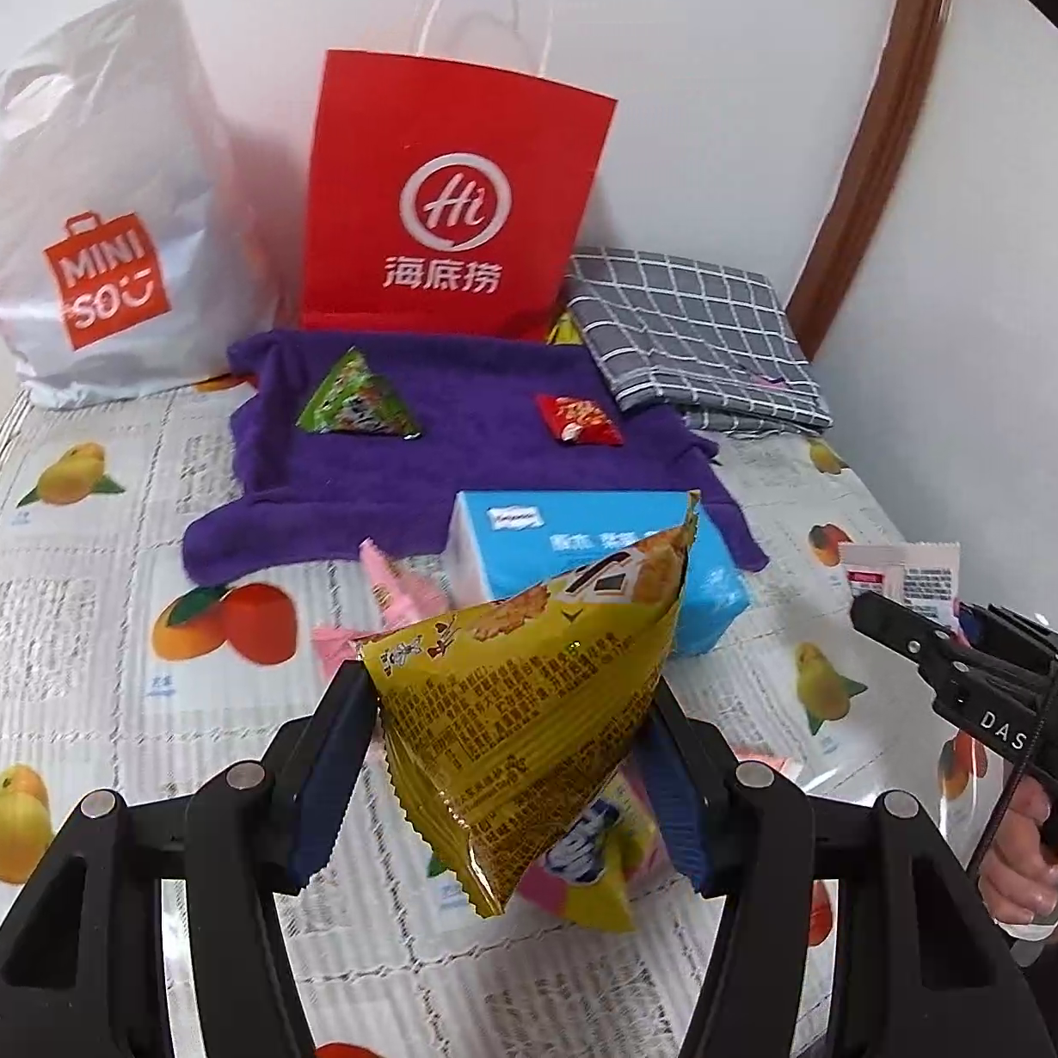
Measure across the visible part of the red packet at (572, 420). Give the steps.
Real size ≈ 5.9 cm
Edges: (543, 417), (615, 425)
Size in pixels = sqrt((615 - 543)^2 + (425 - 417)^2) = 72 px
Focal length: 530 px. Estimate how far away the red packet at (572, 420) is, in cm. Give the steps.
Distance = focal length * real size / size in pixels = 530 * 5.9 / 72 = 43.4 cm
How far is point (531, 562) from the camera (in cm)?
25.1
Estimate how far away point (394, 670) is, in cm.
10.2
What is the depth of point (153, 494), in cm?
29.3
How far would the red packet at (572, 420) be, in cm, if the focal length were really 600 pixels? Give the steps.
Distance = focal length * real size / size in pixels = 600 * 5.9 / 72 = 49.2 cm
